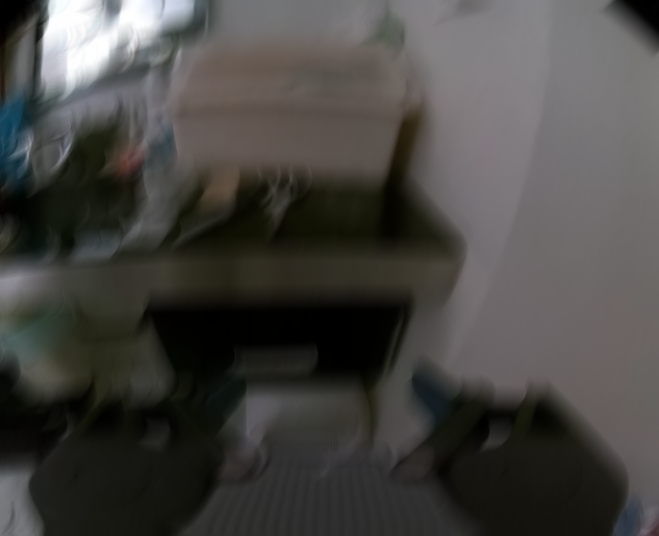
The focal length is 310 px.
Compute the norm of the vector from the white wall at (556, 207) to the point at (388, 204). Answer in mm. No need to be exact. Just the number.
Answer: 247
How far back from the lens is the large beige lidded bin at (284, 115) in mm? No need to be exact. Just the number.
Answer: 375
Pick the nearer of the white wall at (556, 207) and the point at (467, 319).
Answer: white wall at (556, 207)
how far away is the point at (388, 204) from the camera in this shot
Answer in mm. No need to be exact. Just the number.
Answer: 415
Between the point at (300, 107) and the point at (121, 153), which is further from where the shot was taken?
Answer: point at (121, 153)
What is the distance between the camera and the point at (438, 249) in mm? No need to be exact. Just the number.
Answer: 343
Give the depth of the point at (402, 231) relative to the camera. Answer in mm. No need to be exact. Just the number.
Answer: 361
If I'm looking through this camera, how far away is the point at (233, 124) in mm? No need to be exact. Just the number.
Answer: 373
